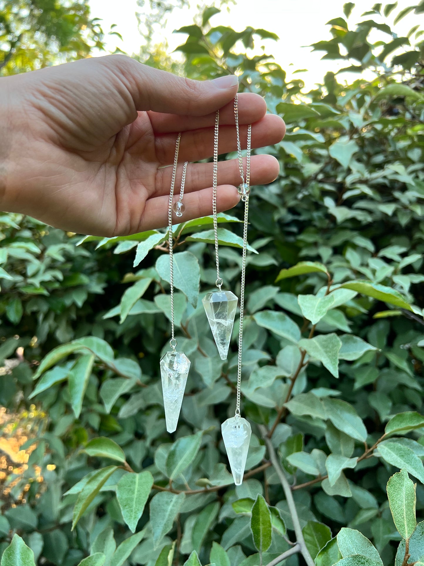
From end to end, how long is the translucent crystal at column 173, row 385?
~0.047 metres
I'm curious how wide the translucent crystal at column 173, row 385 is.
~0.013 metres
Depth estimate for the hanging pendulum at column 238, row 423, please.
~0.301 metres
